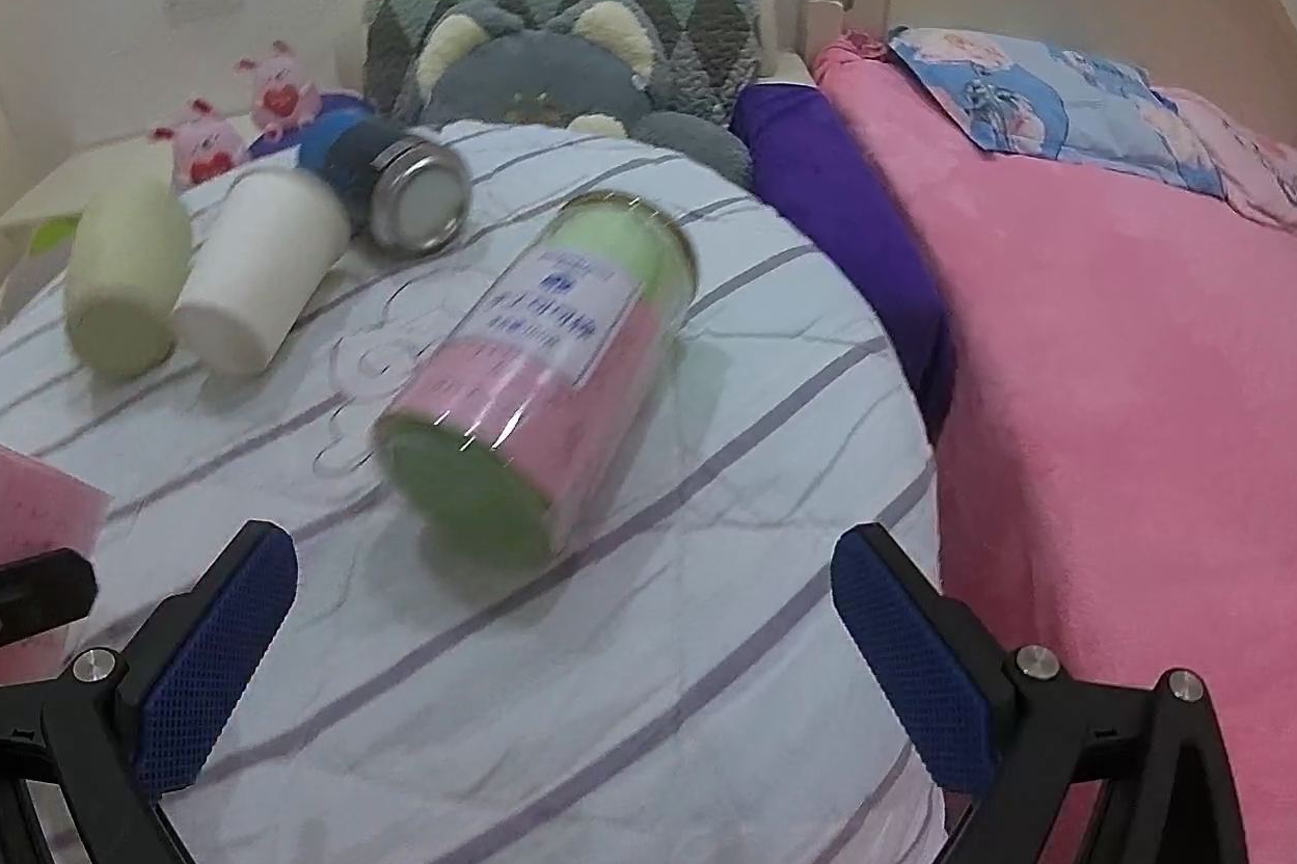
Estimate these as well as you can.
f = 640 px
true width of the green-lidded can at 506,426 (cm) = 6.1
